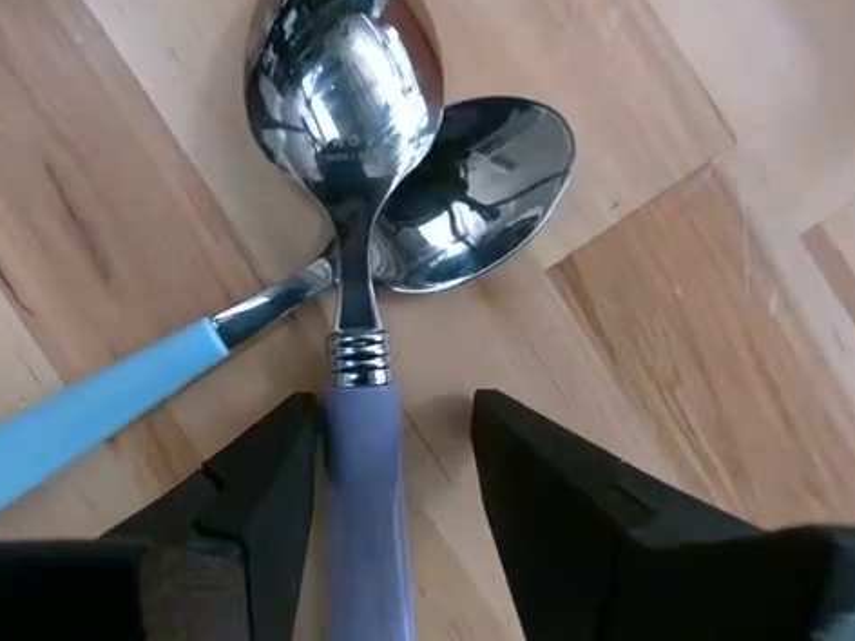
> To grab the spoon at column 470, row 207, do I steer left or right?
Right.
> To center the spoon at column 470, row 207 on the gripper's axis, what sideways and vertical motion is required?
0.5 inches to the right / 1.5 inches up.
